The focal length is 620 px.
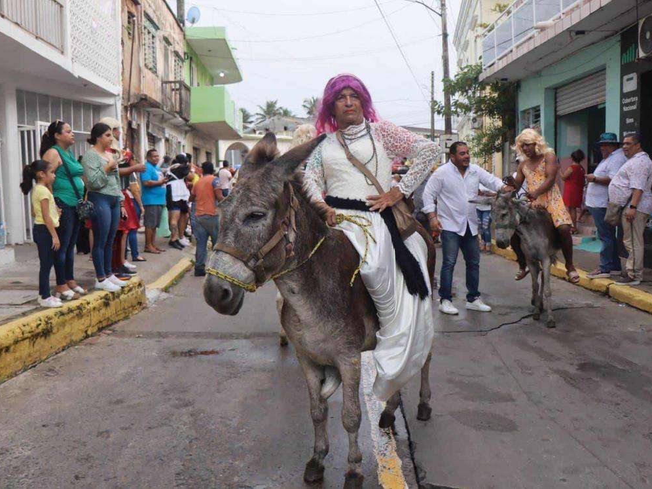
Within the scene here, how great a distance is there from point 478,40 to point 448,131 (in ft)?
28.0

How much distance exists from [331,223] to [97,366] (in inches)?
133

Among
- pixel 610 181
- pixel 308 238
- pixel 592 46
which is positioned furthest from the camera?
pixel 592 46

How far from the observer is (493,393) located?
4754mm

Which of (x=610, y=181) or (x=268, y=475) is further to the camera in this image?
(x=610, y=181)

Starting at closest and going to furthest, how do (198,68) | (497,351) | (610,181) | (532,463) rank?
(532,463) → (497,351) → (610,181) → (198,68)

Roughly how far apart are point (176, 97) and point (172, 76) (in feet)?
3.92

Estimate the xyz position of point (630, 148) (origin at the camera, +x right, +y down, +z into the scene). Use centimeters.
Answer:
(427, -135, 868)

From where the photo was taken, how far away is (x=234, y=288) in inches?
101

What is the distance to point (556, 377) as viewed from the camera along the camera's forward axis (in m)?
5.14

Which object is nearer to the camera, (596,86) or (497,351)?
(497,351)

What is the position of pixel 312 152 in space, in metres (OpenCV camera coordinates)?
(-0.06, -0.42, 2.84)

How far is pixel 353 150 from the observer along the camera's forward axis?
3.55m

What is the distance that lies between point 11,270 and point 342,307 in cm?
777

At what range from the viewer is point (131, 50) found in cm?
1731

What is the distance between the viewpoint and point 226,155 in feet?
144

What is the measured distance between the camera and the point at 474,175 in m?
7.60

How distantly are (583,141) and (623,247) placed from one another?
5804 mm

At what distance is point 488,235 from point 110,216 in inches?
352

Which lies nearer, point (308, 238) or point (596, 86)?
point (308, 238)

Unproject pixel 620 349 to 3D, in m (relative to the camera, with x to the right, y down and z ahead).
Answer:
(2.86, 1.02, 6.01)

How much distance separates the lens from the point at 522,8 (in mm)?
15438

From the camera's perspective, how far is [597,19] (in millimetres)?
11680
